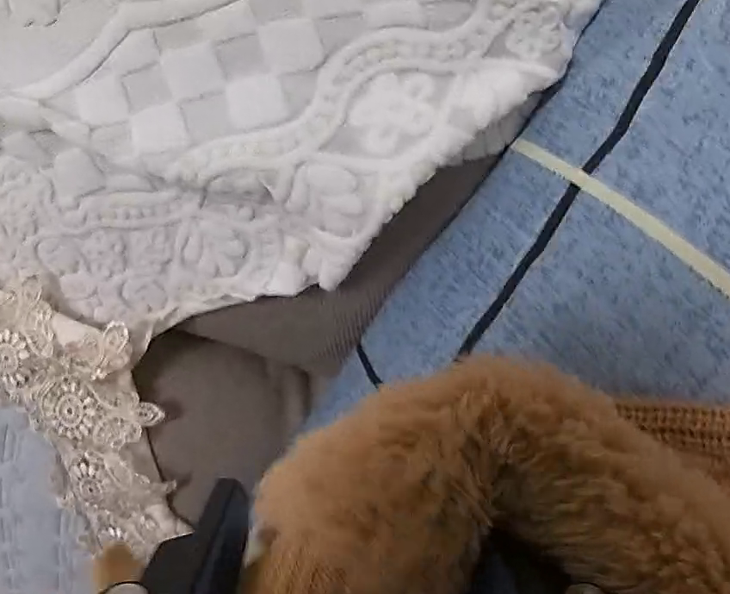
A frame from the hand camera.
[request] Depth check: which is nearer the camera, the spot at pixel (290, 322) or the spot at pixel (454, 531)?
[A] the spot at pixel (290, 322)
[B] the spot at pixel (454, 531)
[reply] B
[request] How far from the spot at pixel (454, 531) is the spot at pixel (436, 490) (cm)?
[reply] 0.9 cm
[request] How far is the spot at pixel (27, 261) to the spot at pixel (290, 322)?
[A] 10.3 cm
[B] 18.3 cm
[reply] B
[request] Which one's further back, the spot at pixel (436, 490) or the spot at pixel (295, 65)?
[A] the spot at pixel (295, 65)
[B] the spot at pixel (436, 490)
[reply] A
